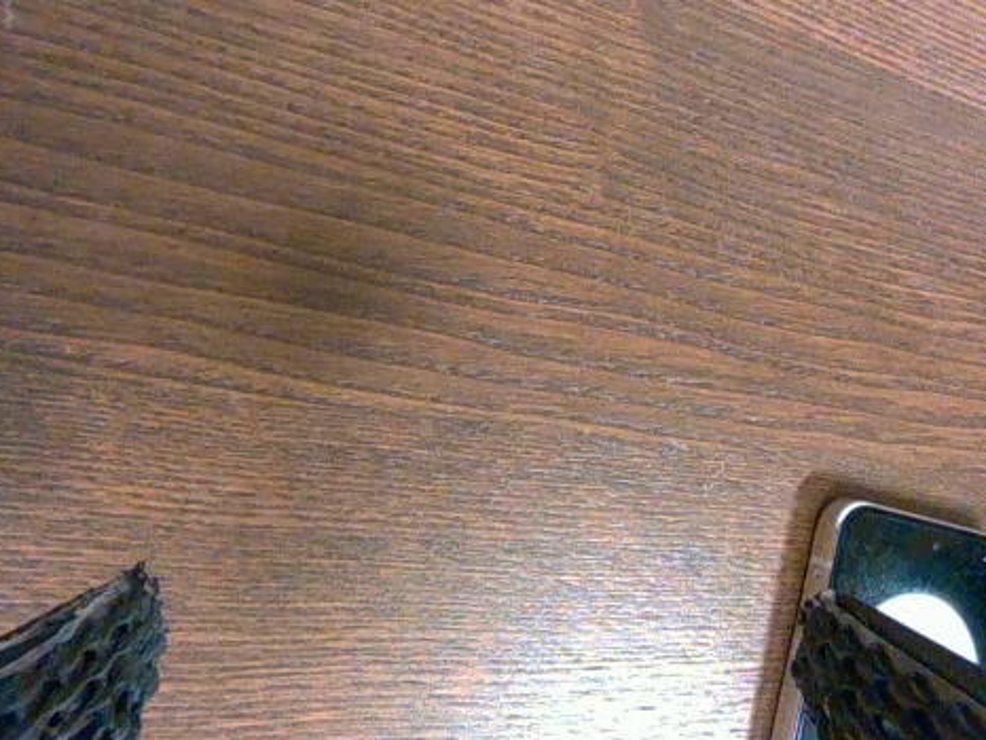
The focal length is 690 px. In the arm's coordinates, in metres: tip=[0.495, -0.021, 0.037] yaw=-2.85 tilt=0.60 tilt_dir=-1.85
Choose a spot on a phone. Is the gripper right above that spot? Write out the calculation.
Phone: pixel (927, 569)
Spot straight below the gripper: (410, 557)
Gap right in the image ≈ 0.139 m
Gap up in the image ≈ -0.011 m
Image right, in the arm's axes = (cos(yaw), sin(yaw)) = (cos(-2.85), sin(-2.85)) = (-0.958, -0.287)
Image up, in the arm's axes = (-sin(yaw), cos(yaw)) = (0.287, -0.958)
Move = gap right * image right + gap up * image up = 0.139 * (-0.958, -0.287) + (-0.011) * (0.287, -0.958) = (-0.136, -0.029) m
Target = tip + move = (0.495, -0.021) + (-0.136, -0.029) = (0.359, -0.050) m
Length of the move = sqrt((-0.136)^2 + (-0.029)^2) = 0.139 m
Lined up (within 0.02 m)? 0.139 >= 0.02, so no
